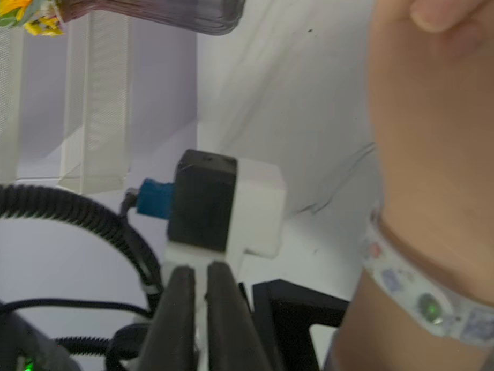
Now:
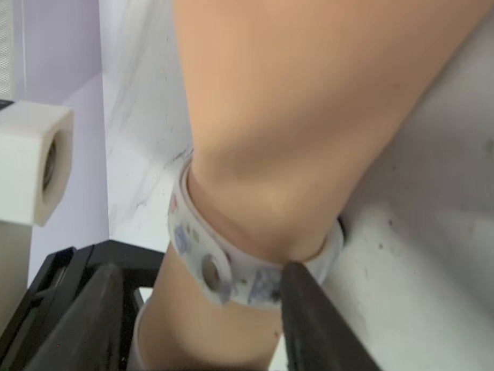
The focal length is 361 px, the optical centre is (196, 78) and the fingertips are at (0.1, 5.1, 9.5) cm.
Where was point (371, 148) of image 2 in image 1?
out of view
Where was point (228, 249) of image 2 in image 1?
[445, 290]
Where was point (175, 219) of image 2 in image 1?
[381, 263]
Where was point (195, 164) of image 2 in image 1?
[388, 218]
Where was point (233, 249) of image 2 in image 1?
[450, 291]
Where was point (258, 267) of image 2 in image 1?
[473, 308]
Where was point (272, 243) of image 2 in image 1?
[478, 290]
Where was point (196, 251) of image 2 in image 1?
[411, 289]
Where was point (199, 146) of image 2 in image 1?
[391, 204]
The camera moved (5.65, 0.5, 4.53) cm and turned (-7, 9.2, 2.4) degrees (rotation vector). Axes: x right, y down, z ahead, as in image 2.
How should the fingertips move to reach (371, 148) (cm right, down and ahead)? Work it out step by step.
Same point in image 1: out of view, so can't triangulate
Depth by eye ~ 9.0 cm
Right of the camera = (x - centre x) * depth / focal length = (371 - 196) * 9.0 / 361 = 4.4 cm
Down from the camera = (y - centre y) * depth / focal length = (148 - 78) * 9.0 / 361 = 1.7 cm
Offset = (right, down, depth) - fingertips = (4.4, 1.7, 9.0) - (0.1, 5.1, 9.5) = (4.3, -3.4, -0.5) cm
Between the fingers? no
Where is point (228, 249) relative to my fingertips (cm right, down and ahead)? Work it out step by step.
Same point in image 1: (445, 290)
Lens distortion: small
Corrected for the turn = (445, 290) rotated by (7, -9.2, -2.4) degrees = (363, 211)
Shift in x = 363 - 228 = 135 px
Pixels from centre = 363 - 196 = 167 px
Depth = (focal length * move right - pixels from centre * move ahead) / shift = (361 * 5.65 - 167 * 4.53) / 135 = (2039.65 - 756.51) / 135 = 1283.14 / 135 = 9.5 cm
Right of the camera ~ 0.8 cm
Down from the camera ~ 4.2 cm
Offset = (right, down, depth) - fingertips = (0.8, 4.2, 9.5) - (0.1, 5.1, 9.5) = (0.7, -0.9, 0.0) cm
Between the fingers? yes
